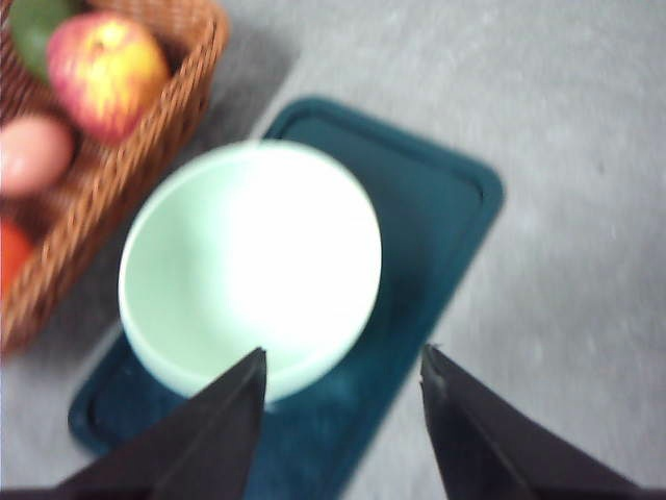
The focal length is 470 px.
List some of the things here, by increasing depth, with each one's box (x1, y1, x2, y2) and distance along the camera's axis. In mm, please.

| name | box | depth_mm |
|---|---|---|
| brown wicker basket | [0, 0, 229, 355] | 257 |
| red tomato | [0, 220, 32, 298] | 275 |
| light green bowl | [119, 141, 381, 402] | 283 |
| dark teal tray | [70, 99, 502, 500] | 294 |
| brown egg | [0, 116, 74, 198] | 307 |
| green avocado | [8, 0, 82, 82] | 315 |

